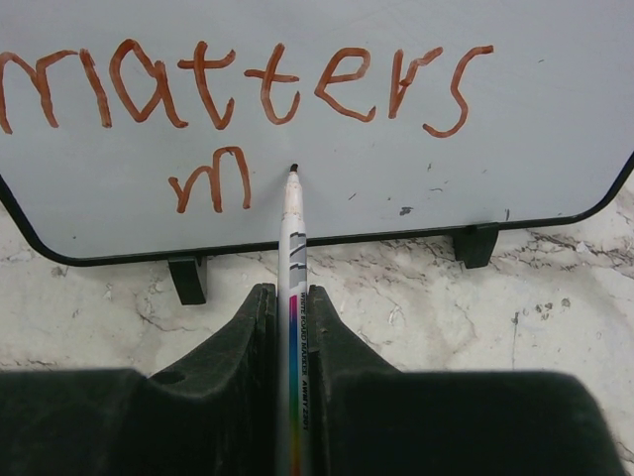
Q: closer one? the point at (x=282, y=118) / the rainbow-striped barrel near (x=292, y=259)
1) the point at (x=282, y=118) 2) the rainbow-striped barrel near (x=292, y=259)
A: 2
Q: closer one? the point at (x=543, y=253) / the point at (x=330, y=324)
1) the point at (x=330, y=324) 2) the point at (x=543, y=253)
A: 1
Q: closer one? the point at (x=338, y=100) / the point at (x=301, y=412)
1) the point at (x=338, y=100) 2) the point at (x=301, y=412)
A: 2
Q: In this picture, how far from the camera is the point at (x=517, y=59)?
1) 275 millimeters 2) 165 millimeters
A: 2
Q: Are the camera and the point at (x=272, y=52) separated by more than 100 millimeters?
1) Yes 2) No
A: 1
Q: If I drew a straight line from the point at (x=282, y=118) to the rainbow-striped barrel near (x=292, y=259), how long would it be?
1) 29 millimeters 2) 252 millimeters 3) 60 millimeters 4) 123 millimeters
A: 3
